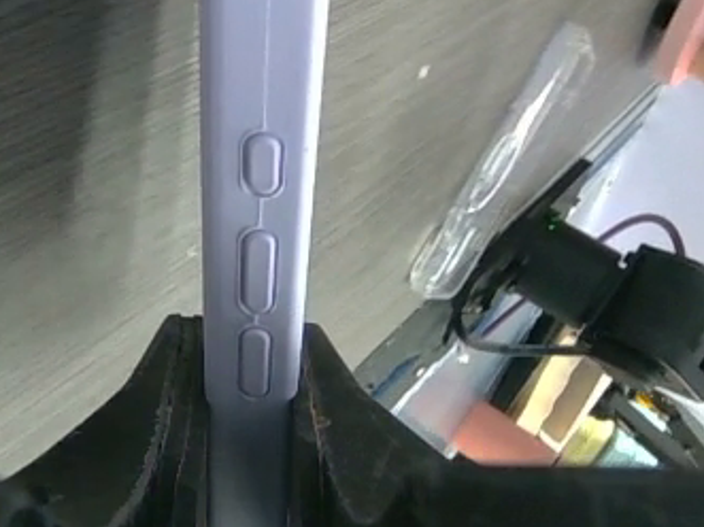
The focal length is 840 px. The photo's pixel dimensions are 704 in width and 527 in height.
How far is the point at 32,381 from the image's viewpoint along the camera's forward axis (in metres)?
0.190

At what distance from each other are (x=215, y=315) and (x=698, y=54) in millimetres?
650

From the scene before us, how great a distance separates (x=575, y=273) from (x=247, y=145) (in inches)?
20.47

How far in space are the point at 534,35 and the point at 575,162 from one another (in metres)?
0.293

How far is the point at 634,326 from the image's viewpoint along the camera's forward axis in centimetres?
55.1

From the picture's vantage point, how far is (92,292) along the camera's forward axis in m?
0.189

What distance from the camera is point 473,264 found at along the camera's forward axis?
534 mm

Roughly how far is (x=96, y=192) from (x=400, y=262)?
0.790 ft

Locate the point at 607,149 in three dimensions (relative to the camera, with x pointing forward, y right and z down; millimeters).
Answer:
(756, 222, -101)

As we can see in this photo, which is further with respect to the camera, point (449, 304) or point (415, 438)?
point (449, 304)

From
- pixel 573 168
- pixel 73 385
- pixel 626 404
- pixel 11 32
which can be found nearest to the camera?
pixel 11 32

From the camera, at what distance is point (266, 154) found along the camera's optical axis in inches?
3.40

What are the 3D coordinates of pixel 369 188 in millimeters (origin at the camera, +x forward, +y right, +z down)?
(306, 6, -28)

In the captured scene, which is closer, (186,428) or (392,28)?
(186,428)

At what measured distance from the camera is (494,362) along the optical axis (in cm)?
91.5

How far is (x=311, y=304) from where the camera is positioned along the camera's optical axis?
1.069 ft

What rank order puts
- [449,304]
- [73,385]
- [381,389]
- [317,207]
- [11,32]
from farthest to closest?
[449,304], [381,389], [317,207], [73,385], [11,32]

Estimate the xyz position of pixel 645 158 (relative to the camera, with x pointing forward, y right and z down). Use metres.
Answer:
(0.879, 0.296, -0.108)

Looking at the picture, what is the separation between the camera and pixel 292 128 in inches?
3.34

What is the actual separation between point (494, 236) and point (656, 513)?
526mm

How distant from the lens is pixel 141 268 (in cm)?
20.3

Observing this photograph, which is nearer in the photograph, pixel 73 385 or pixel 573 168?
pixel 73 385

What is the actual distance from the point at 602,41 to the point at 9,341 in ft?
1.380
